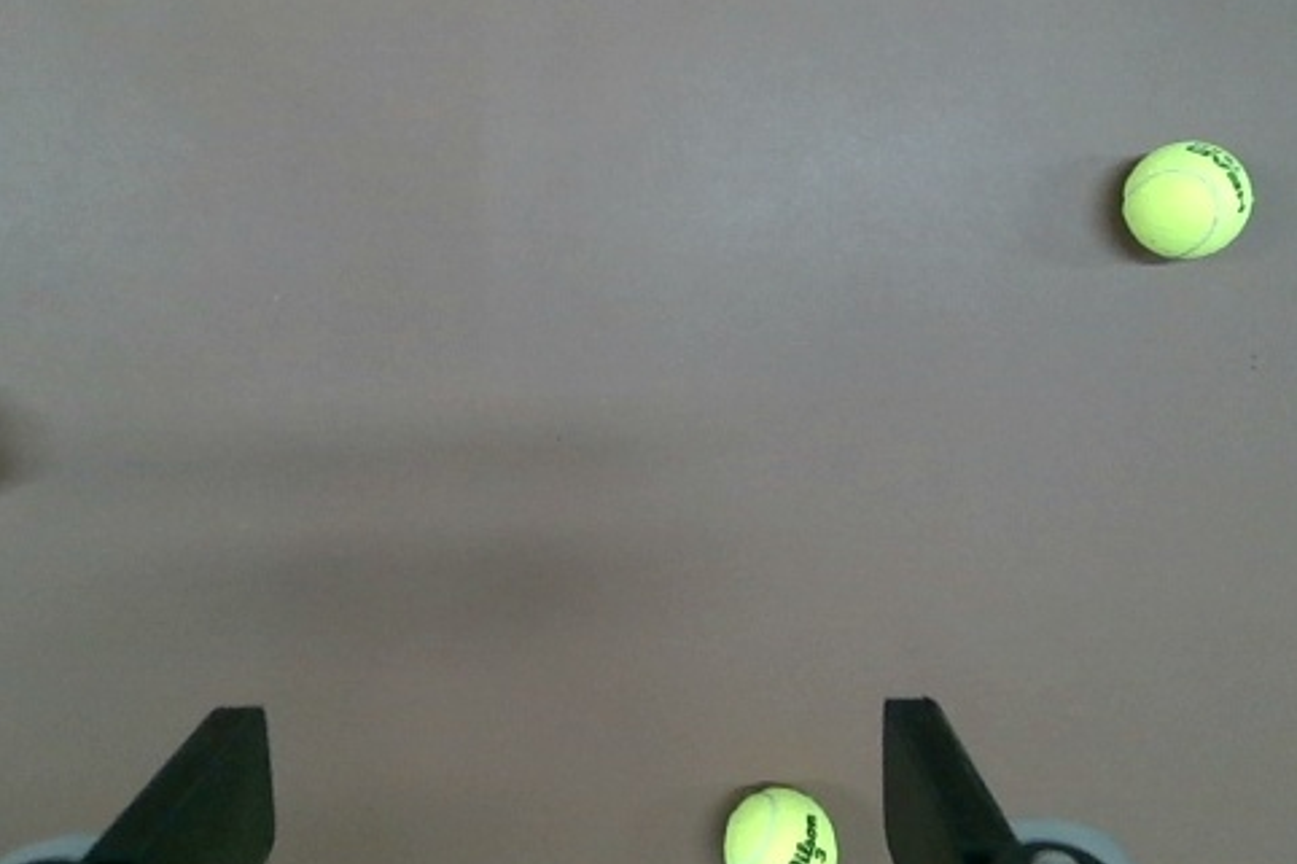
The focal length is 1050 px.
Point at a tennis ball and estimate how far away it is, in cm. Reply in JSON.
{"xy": [781, 846], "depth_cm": 60.8}
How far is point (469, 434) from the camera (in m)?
0.65
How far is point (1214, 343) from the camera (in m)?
0.63
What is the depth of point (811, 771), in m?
0.66
